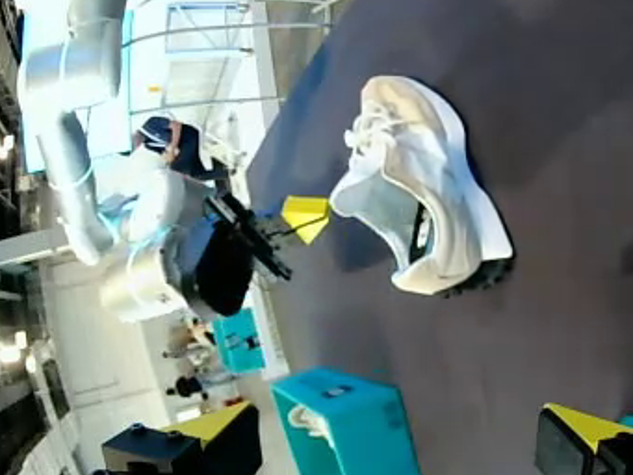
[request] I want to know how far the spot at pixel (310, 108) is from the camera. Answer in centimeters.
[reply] The spot at pixel (310, 108) is at a depth of 77.4 centimetres.
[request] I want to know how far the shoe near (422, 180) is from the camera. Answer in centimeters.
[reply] The shoe near (422, 180) is at a depth of 36.5 centimetres.
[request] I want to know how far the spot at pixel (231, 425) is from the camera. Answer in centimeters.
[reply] The spot at pixel (231, 425) is at a depth of 9.0 centimetres.
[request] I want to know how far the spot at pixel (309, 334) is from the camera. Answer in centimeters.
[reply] The spot at pixel (309, 334) is at a depth of 97.6 centimetres.
